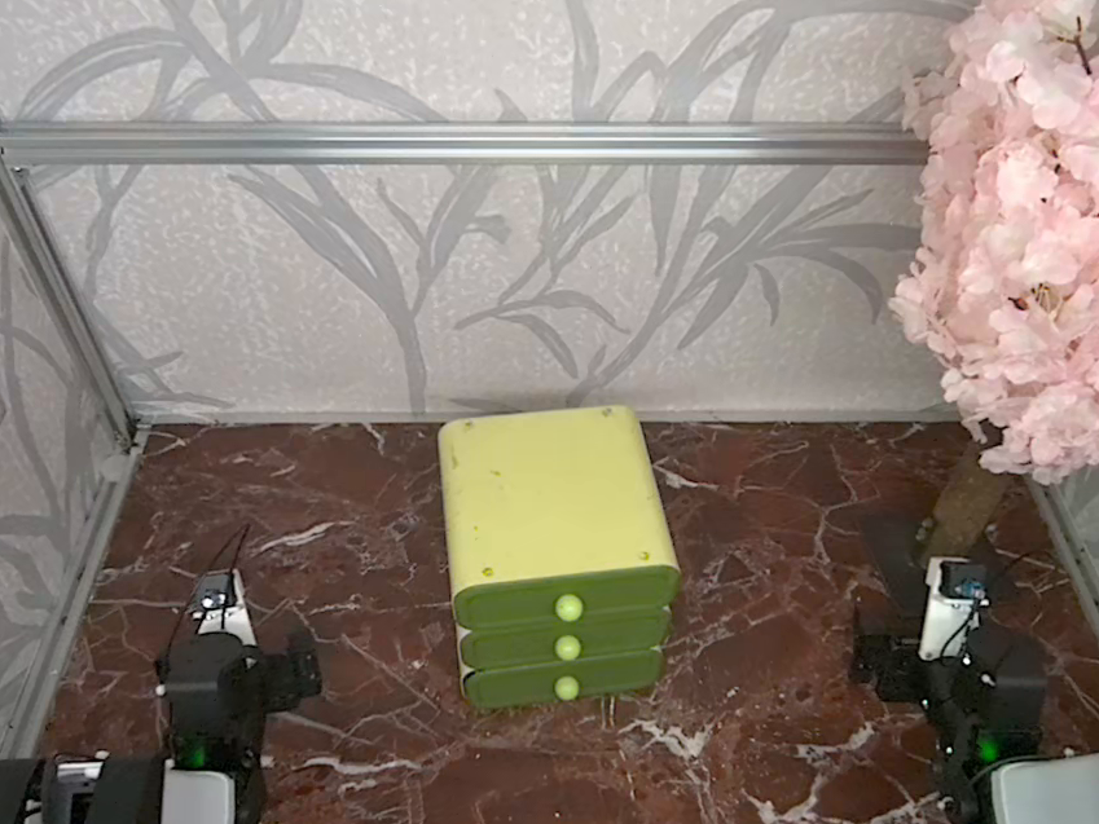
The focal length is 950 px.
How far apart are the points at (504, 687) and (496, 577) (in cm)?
17.6
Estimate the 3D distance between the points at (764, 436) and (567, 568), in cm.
51.3
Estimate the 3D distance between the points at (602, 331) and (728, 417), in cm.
21.9
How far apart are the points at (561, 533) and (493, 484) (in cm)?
7.9
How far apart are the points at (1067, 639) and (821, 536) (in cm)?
27.7
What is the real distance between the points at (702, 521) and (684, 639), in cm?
17.0
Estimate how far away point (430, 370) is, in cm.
121.7
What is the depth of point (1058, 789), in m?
0.627
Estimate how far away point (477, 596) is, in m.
0.809
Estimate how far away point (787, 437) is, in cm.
122.6
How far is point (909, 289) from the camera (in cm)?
74.9
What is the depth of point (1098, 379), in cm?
71.7
